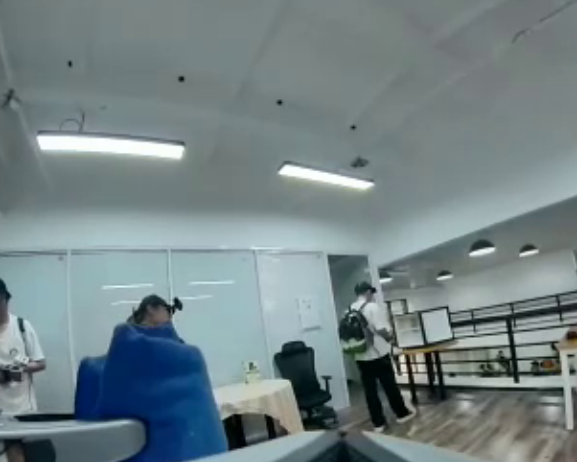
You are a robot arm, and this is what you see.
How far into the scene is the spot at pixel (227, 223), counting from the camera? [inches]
It's roughly 152.7 in from the lens.
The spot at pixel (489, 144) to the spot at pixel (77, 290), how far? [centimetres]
The distance is about 509.9 cm.
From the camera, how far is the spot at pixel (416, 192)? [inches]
About 166.1 in from the camera.
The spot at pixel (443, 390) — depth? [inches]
Maybe 120.7 in.
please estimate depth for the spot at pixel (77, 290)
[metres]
That's 2.778 m.
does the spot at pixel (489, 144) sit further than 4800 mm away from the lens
no
